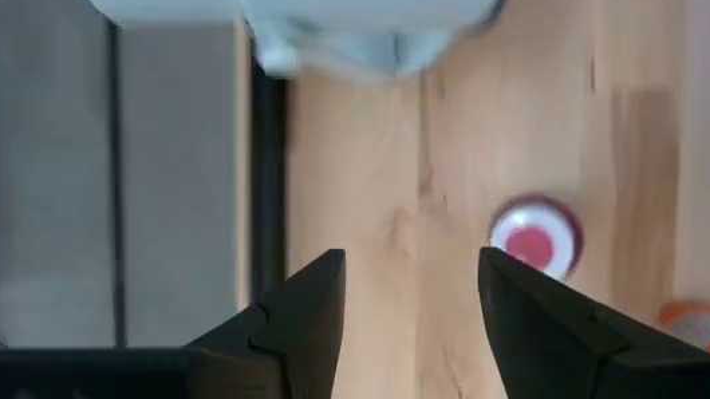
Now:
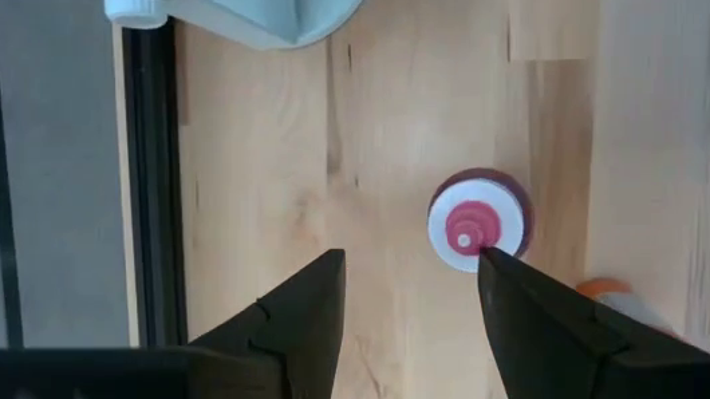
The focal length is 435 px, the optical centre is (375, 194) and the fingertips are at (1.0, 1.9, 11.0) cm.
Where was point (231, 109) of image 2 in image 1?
[334, 136]
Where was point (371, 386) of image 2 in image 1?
[456, 395]
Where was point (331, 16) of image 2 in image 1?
[428, 54]
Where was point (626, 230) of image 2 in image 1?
out of view
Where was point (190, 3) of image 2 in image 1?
[316, 51]
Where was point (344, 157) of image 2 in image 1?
[435, 178]
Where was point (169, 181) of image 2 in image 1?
[279, 201]
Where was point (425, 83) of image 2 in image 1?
[512, 111]
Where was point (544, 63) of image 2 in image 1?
[629, 92]
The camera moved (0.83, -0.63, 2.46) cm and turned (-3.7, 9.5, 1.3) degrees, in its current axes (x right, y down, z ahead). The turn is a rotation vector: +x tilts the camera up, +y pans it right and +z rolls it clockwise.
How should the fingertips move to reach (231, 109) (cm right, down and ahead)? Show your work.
Match in image 1: (334, 136)
Lens distortion: small
With the camera's turn undone = (334, 136) rotated by (3.7, -9.5, -1.3) degrees = (257, 107)
Disparity in x = 257 − 231 = 26 px
Pixels from centre = 257 − 375 = -118 px
Depth = (focal length × move right − pixels from centre × move ahead) / disparity = (435 × 0.83 − (-118) × 2.46) / 26 = (361.05 − (-290.28)) / 26 = 651.33 / 26 = 25.1 cm
Right of the camera = (x − centre x) × depth / focal length = (231 − 375) × 25.1 / 435 = -8.3 cm
Down from the camera = (y − centre y) × depth / focal length = (109 − 194) × 25.1 / 435 = -4.9 cm
Offset = (right, down, depth) − fingertips = (-8.3, -4.9, 25.1) − (1.0, 1.9, 11.0) = (-9.3, -6.8, 14.1) cm
Between the fingers? no
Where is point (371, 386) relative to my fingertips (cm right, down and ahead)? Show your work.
Match in image 1: (456, 395)
Lens distortion: small
With the camera's turn undone = (456, 395) rotated by (3.7, -9.5, -1.3) degrees = (386, 358)
Disparity in y = 358 − 386 = -28 px
Pixels from centre = 358 − 194 = 164 px
Depth = (focal length × move down − pixels from centre × move ahead) / disparity = (435 × (-0.63) − 164 × 2.46) / (-28) = (-274.05 − 403.44) / (-28) = -677.49 / (-28) = 24.2 cm
Right of the camera = (x − centre x) × depth / focal length = (371 − 375) × 24.2 / 435 = -0.2 cm
Down from the camera = (y − centre y) × depth / focal length = (386 − 194) × 24.2 / 435 = 10.7 cm
Offset = (right, down, depth) − fingertips = (-0.2, 10.7, 24.2) − (1.0, 1.9, 11.0) = (-1.2, 8.8, 13.2) cm
Between the fingers? no
